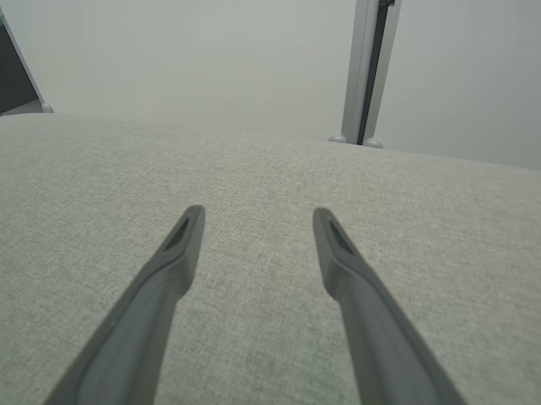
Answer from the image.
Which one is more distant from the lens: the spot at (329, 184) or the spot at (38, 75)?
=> spot at (38, 75)
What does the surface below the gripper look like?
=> It is pale grey with a fine, speckled texture.
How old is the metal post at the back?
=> The photo can't show how old the post is.
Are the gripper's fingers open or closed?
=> Open
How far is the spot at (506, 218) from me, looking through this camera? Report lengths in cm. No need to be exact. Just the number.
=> 18
